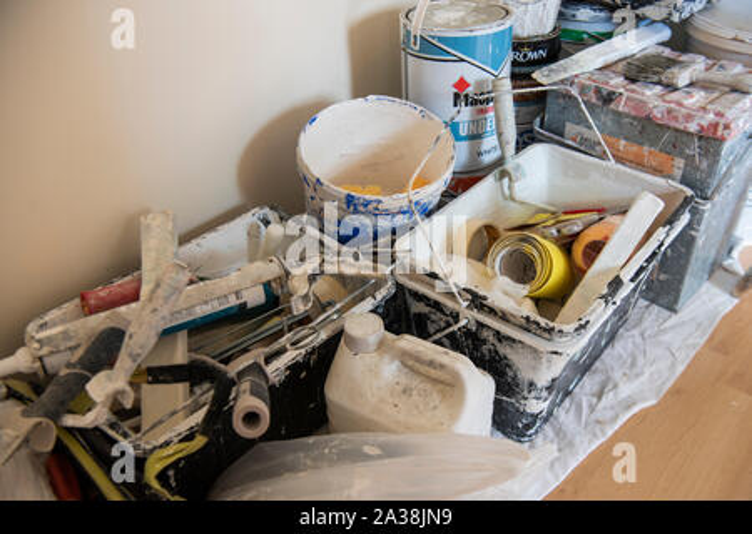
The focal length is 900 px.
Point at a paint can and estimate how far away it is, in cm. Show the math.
Position in the image: (373, 164)
Edges: (301, 177), (453, 149)
Size in the image = sqrt((453 - 301)^2 + (177 - 149)^2) = 155 px
Real size ≈ 20.3 cm
Distance from the camera = focal length * real size / size in the image = 900 * 20.3 / 155 = 117.9 cm
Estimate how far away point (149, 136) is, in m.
1.03
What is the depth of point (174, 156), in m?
1.07
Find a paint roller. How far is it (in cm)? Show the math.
Position in the image: (77, 374)
Edges: (35, 416), (122, 329)
Size in the image = sqrt((122 - 35)^2 + (416 - 329)^2) = 123 px
Real size ≈ 11.6 cm
Distance from the camera = focal length * real size / size in the image = 900 * 11.6 / 123 = 84.9 cm
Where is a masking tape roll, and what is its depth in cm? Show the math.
Position in the image: (532, 264)
Edges: (493, 244), (572, 282)
Size in the image = sqrt((572 - 493)^2 + (282 - 244)^2) = 88 px
Real size ≈ 10.7 cm
Distance from the camera = focal length * real size / size in the image = 900 * 10.7 / 88 = 109.4 cm
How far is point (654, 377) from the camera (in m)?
1.18
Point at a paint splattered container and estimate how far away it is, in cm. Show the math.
Position in the image: (520, 331)
Edges: (477, 364), (610, 167)
Size in the image = sqrt((610 - 477)^2 + (364 - 167)^2) = 238 px
Real size ≈ 27.7 cm
Distance from the camera = focal length * real size / size in the image = 900 * 27.7 / 238 = 104.7 cm
